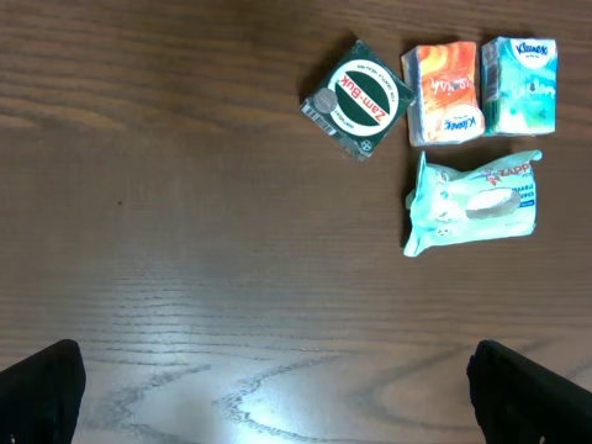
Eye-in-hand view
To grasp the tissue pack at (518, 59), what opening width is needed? My estimate is 5.7 centimeters.
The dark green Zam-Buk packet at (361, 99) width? That'd be about 6.1 centimeters.
